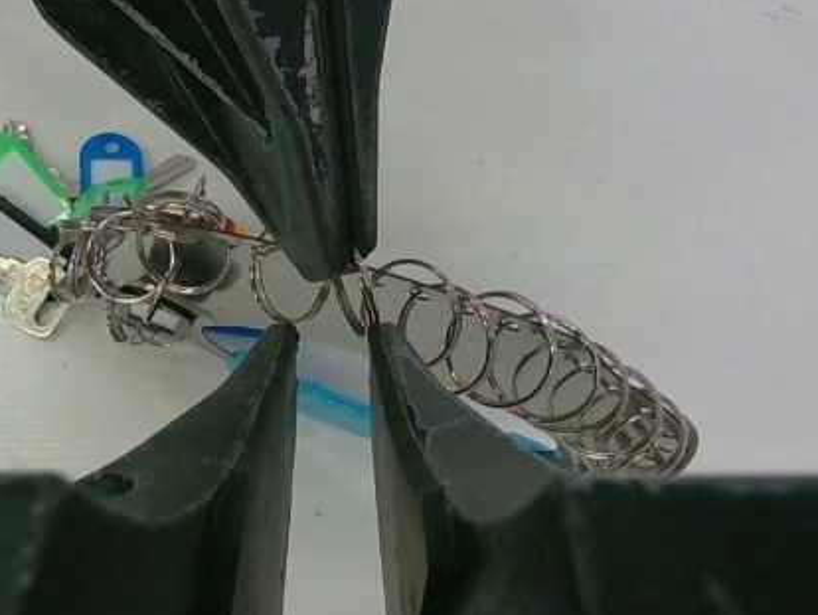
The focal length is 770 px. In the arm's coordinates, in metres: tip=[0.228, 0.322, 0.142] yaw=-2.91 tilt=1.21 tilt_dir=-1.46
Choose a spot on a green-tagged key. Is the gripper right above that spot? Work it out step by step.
Green-tagged key: pixel (2, 167)
Spot straight below the gripper: (225, 404)
Error right in the image ~ -0.082 m
Error up in the image ~ 0.080 m
Image right, in the arm's axes = (cos(yaw), sin(yaw)) = (cos(-2.91), sin(-2.91)) = (-0.973, -0.230)
Image up, in the arm's axes = (-sin(yaw), cos(yaw)) = (0.230, -0.973)
Move = error right * image right + error up * image up = -0.082 * (-0.973, -0.230) + 0.080 * (0.230, -0.973) = (0.098, -0.059) m
Target = tip + move = (0.228, 0.322) + (0.098, -0.059) = (0.326, 0.263) m
Distance to move = sqrt(0.098**2 + (-0.059)**2) = 0.114 m
Lined up (within 0.02 m)? 0.114 >= 0.02, so no
